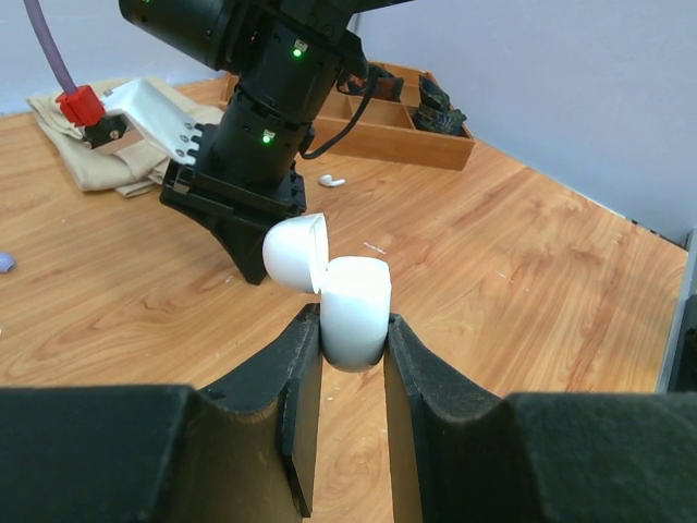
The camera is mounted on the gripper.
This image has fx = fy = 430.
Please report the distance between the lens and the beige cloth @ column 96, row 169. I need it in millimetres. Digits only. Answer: 420
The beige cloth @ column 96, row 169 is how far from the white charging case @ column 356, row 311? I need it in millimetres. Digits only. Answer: 415
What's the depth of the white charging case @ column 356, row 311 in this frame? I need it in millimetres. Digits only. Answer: 115
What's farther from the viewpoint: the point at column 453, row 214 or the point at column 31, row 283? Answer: point at column 453, row 214
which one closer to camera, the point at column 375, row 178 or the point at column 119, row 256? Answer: point at column 119, row 256
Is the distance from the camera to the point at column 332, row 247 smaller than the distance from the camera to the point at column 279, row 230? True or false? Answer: false
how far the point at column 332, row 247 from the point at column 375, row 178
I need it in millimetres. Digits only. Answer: 160
